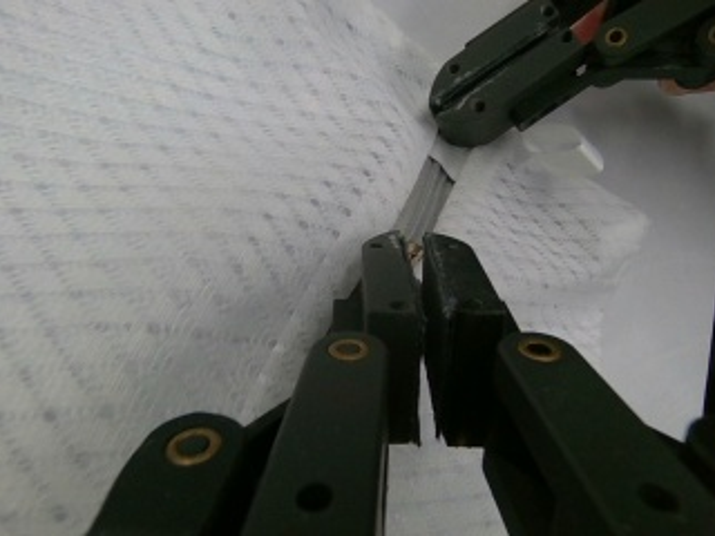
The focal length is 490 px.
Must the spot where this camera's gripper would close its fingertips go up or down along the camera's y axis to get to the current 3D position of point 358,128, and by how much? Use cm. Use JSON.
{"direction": "up", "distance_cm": 4.1}

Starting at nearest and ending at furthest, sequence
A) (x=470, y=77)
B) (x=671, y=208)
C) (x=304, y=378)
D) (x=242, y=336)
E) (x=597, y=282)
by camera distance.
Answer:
(x=304, y=378) → (x=242, y=336) → (x=470, y=77) → (x=597, y=282) → (x=671, y=208)

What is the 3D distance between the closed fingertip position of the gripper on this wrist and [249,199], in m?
0.042

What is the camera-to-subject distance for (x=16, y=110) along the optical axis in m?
0.098

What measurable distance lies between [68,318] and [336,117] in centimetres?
8.3

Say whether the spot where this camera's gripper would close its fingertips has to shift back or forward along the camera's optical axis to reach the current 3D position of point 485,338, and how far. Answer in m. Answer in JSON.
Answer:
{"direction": "back", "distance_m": 0.034}

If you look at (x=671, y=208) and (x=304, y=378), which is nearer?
(x=304, y=378)

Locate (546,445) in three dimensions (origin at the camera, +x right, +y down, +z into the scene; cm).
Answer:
(2.2, 2.1, 5.6)

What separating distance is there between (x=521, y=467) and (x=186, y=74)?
11.1 cm

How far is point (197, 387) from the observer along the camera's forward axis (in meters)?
0.101

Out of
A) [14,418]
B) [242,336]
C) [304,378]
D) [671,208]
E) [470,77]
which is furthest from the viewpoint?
[671,208]

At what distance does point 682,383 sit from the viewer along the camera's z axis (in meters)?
0.184

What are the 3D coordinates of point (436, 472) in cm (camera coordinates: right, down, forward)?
(2.0, 5.1, 12.1)

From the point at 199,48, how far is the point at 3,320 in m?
0.076

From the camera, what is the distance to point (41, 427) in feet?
0.287

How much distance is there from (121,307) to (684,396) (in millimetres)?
197

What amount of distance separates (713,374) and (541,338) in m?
0.253

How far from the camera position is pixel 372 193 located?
0.134m

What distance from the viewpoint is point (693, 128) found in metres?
0.232

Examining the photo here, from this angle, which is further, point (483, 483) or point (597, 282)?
point (597, 282)

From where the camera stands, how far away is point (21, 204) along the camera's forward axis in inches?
3.72

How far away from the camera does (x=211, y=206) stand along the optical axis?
112mm

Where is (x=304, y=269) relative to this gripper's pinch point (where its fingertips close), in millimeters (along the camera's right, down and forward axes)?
(-24, -2, 8)

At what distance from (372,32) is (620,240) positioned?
0.107 m

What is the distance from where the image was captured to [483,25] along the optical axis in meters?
0.175

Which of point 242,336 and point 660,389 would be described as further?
point 660,389

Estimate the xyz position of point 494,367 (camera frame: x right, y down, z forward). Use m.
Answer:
(0.020, 0.015, 0.072)
